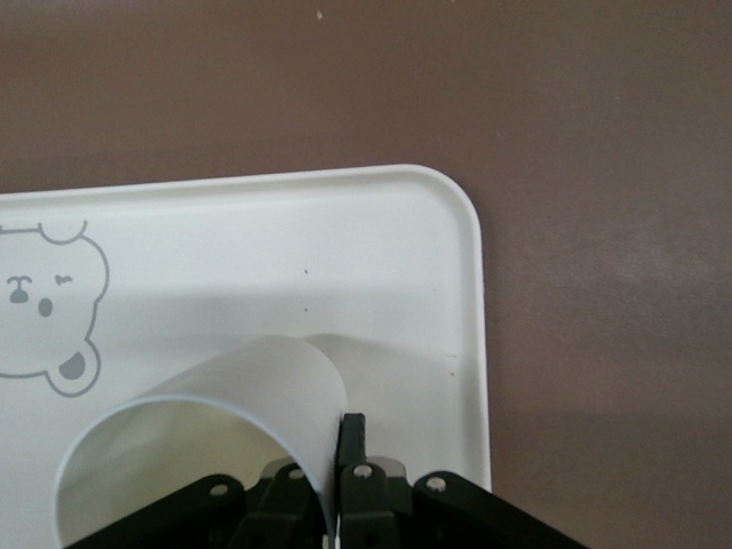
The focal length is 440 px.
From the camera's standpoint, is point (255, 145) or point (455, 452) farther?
point (255, 145)

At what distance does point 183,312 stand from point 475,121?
0.168 meters

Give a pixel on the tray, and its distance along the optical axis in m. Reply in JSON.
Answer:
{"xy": [343, 253], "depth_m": 0.207}

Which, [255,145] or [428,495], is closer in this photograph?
[428,495]

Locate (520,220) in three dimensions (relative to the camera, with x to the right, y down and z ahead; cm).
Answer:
(6.9, -2.5, 20.0)

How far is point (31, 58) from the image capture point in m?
0.240

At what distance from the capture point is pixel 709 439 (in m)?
0.185

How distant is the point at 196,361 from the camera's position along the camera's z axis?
215 millimetres

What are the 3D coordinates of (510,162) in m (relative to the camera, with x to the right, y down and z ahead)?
(0.065, -0.052, 0.202)

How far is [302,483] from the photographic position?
0.113 metres

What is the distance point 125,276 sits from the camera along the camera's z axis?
0.223 m

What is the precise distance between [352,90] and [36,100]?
175mm

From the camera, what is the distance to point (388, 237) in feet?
0.670

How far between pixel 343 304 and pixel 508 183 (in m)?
0.094

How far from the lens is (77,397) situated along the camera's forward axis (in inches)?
8.80

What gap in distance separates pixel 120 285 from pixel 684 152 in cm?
27.2

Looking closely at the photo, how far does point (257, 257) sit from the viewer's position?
21.3 centimetres
